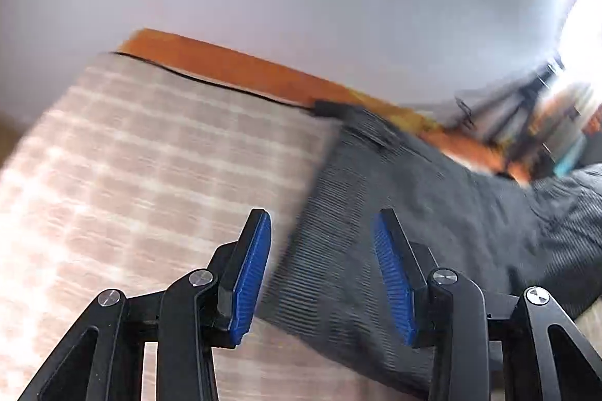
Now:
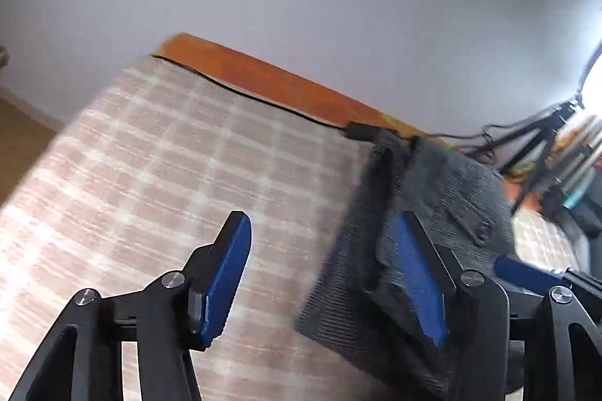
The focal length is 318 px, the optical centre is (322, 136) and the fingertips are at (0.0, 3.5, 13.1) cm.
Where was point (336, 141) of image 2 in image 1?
[300, 121]
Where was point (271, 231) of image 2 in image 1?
[227, 214]
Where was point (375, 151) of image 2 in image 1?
[342, 129]
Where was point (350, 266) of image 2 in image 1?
[314, 249]
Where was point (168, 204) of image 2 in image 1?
[127, 194]
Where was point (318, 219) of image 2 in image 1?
[278, 201]
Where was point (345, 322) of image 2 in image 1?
[304, 307]
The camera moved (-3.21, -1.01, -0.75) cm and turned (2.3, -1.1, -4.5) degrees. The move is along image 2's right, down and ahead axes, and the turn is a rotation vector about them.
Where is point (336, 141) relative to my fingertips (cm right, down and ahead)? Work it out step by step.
Same point in image 1: (300, 121)
Lens distortion: small
Without the rotation = (300, 121) rotated by (-2.3, 1.1, 4.5) degrees = (307, 132)
Shift in x = 307 - 336 = -29 px
Pixels from centre = 307 - 322 = -15 px
Depth = (focal length * move right - pixels from centre * move ahead) / shift = (318 * (-3.21) - (-15) * (-0.75)) / (-29) = (-1020.78 - 11.25) / (-29) = -1032.03 / (-29) = 35.6 cm
Right of the camera = (x - centre x) * depth / focal length = (336 - 322) * 35.6 / 318 = 1.6 cm
Down from the camera = (y - centre y) * depth / focal length = (141 - 136) * 35.6 / 318 = 0.6 cm
Offset = (right, down, depth) - fingertips = (1.6, 0.6, 35.6) - (0.0, 3.5, 13.1) = (1.6, -2.9, 22.5) cm
Would the fingertips close on that exact spot? no
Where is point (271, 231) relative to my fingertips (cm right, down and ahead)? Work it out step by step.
Same point in image 1: (227, 214)
Lens distortion: small
Without the rotation = (227, 214) rotated by (-2.3, 1.1, 4.5) degrees = (226, 220)
Shift in x = 226 - 271 = -45 px
Pixels from centre = 226 - 322 = -96 px
Depth = (focal length * move right - pixels from centre * move ahead) / shift = (318 * (-3.21) - (-96) * (-0.75)) / (-45) = (-1020.78 - 72) / (-45) = -1092.78 / (-45) = 24.3 cm
Right of the camera: about -4.0 cm
Down from the camera: about 7.5 cm
Offset = (right, down, depth) - fingertips = (-4.0, 7.5, 24.3) - (0.0, 3.5, 13.1) = (-4.0, 4.0, 11.2) cm
Would the fingertips close on that exact spot? no
